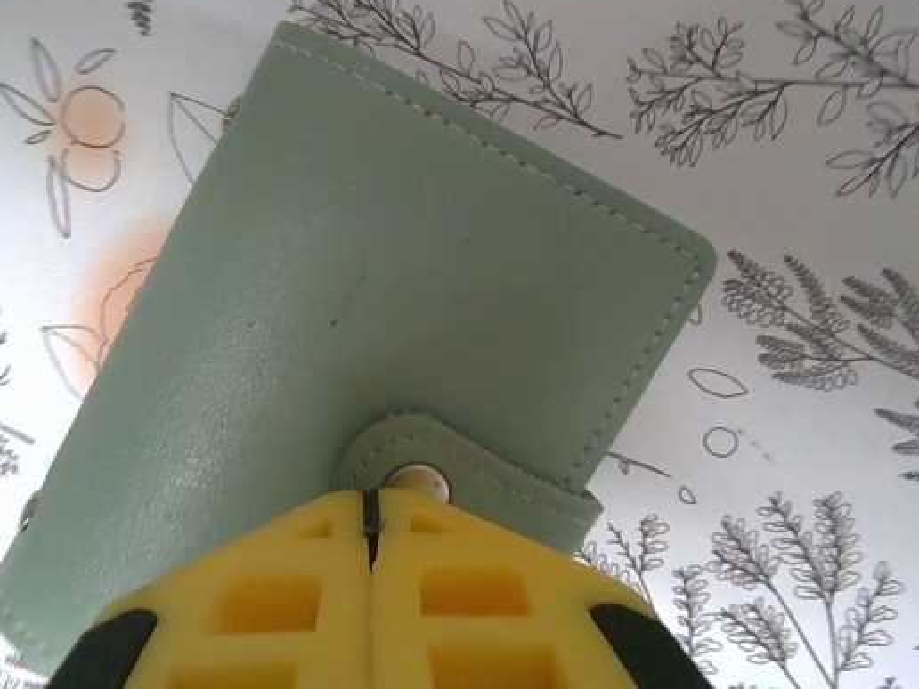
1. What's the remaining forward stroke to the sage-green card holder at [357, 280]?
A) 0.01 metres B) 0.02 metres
B)
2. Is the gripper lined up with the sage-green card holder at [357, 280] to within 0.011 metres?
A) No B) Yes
A)
